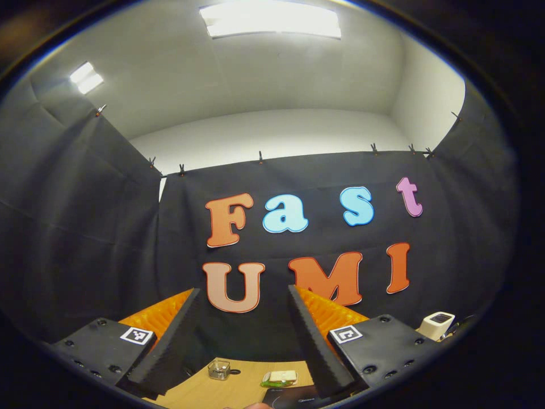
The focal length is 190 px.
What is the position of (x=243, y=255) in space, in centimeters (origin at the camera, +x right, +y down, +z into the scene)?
(-13.3, 27.5, 82.4)

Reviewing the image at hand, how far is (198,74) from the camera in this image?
1.43m

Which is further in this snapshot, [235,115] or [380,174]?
[235,115]

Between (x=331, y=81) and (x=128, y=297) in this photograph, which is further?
(x=331, y=81)

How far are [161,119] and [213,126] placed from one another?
824 mm

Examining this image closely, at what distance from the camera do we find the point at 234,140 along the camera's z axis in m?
1.96

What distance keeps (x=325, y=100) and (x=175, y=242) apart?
2564 mm

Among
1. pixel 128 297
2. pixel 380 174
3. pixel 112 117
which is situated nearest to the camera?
pixel 128 297

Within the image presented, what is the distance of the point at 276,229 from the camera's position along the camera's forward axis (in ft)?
2.79

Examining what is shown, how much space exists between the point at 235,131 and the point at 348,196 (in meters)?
1.72

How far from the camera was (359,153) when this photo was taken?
97.0 centimetres

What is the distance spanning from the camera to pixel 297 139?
1.92 m

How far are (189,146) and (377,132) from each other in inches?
96.90

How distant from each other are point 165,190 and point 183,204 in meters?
0.19

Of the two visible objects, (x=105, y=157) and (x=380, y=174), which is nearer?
(x=105, y=157)

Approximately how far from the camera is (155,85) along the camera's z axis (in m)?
1.37

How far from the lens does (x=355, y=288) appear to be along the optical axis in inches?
26.97

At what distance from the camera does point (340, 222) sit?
81.7 centimetres

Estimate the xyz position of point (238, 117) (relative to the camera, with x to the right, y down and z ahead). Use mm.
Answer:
(-409, -1312, 2134)

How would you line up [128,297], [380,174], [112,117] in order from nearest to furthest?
[128,297] → [380,174] → [112,117]

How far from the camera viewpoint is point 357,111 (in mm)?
2188

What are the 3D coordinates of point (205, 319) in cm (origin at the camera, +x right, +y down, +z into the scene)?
(-31.2, 68.3, 71.7)

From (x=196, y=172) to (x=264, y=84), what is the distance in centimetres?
166.5
